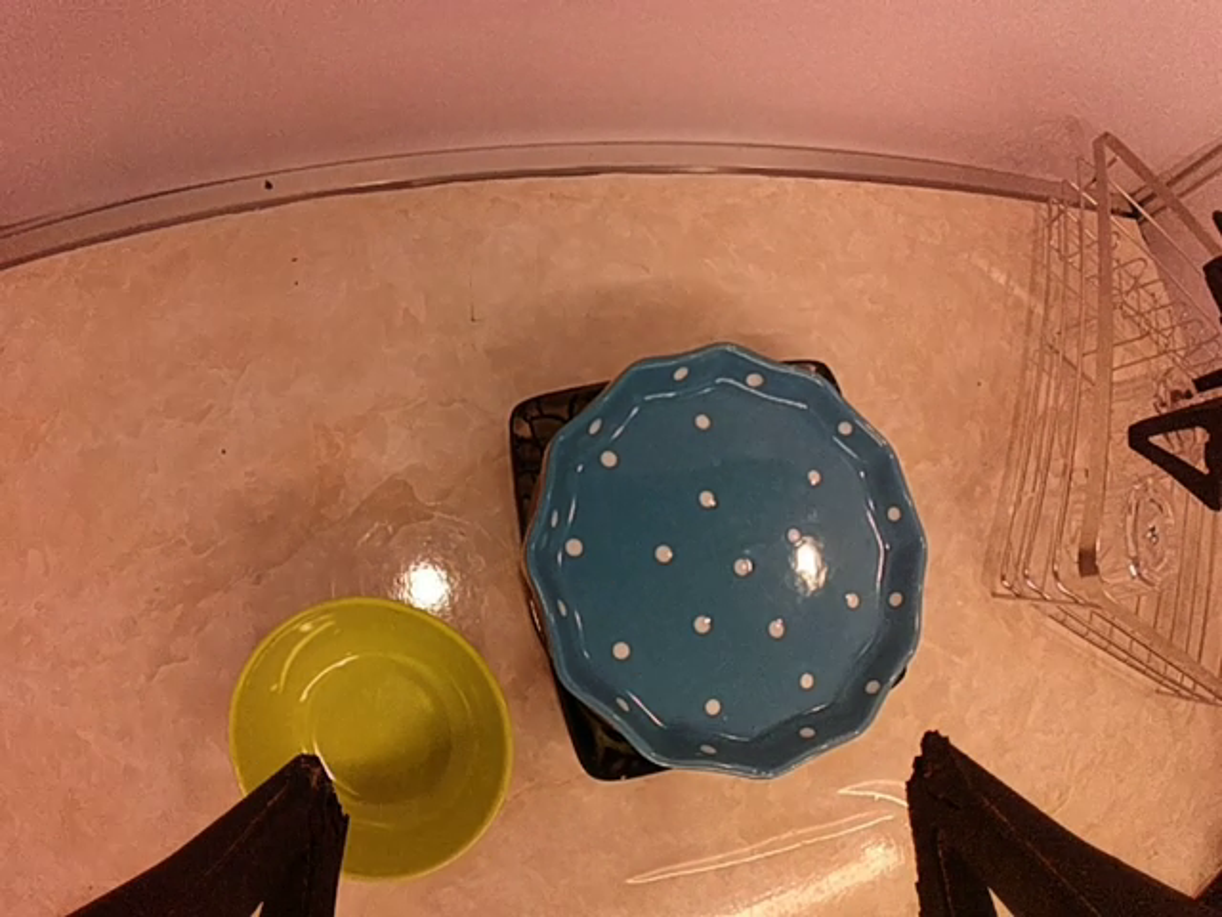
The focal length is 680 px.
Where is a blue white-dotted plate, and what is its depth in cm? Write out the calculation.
Position in the image: (726, 556)
Edge pixels: (670, 355), (784, 772)
Apparent span = √((784 − 670)² + (772 − 355)²) = 432 px
Physical span ≈ 19.3 cm
Depth = focal length × physical span ÷ apparent span = 680 × 19.3 ÷ 432 = 30.4 cm
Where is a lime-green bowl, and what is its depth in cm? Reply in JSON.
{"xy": [371, 738], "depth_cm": 26.7}
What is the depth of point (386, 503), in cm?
32.7
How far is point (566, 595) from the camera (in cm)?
27.6
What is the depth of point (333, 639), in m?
0.26
